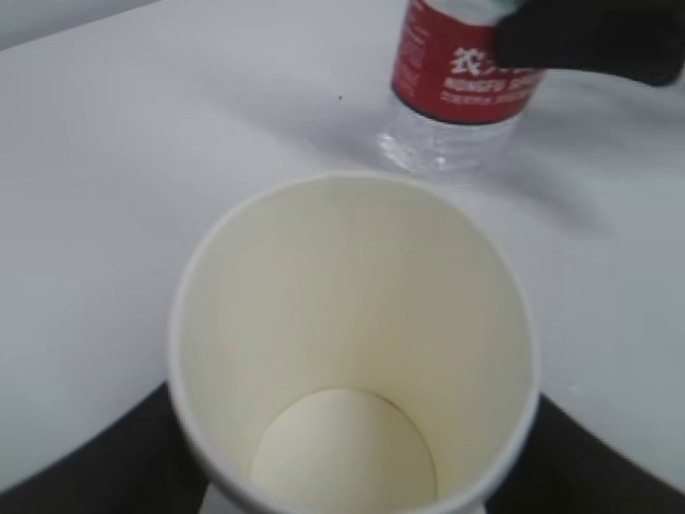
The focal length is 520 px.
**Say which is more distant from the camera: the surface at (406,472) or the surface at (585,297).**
surface at (585,297)

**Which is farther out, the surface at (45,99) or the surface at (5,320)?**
surface at (45,99)

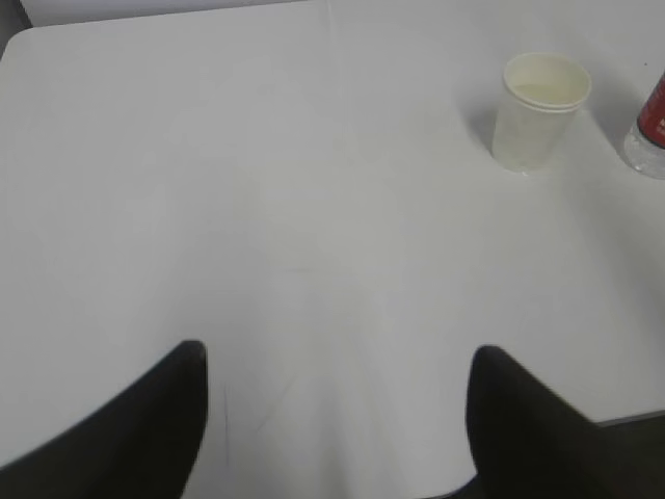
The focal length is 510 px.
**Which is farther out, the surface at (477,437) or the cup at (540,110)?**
cup at (540,110)

